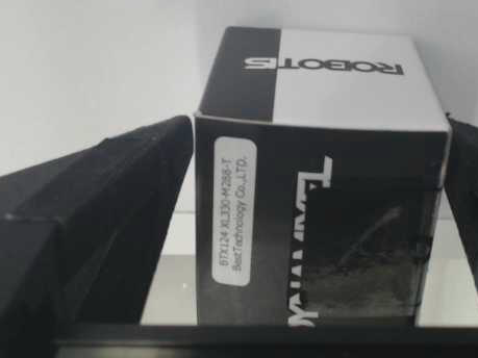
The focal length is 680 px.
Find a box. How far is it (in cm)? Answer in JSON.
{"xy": [323, 128], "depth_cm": 12.3}
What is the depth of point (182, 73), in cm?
17.5
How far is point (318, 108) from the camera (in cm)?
12.8
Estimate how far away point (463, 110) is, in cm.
17.9
